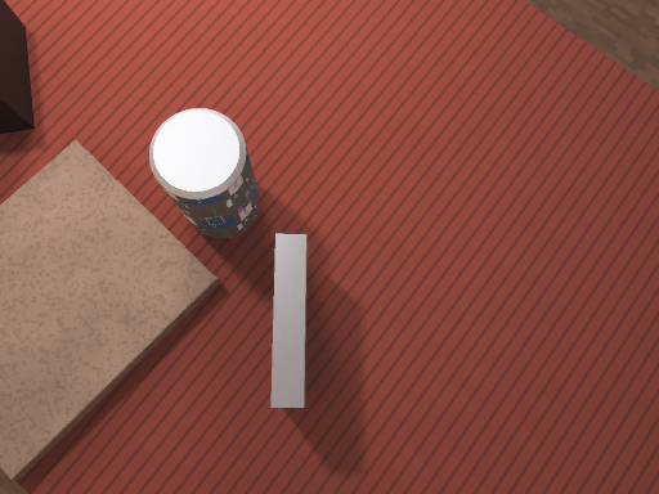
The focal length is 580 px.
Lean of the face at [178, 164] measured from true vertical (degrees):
90
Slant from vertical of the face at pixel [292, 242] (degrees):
90
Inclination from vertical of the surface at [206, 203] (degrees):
1
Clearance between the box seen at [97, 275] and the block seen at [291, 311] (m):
0.05
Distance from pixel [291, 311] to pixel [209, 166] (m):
0.11
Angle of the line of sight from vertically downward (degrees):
13
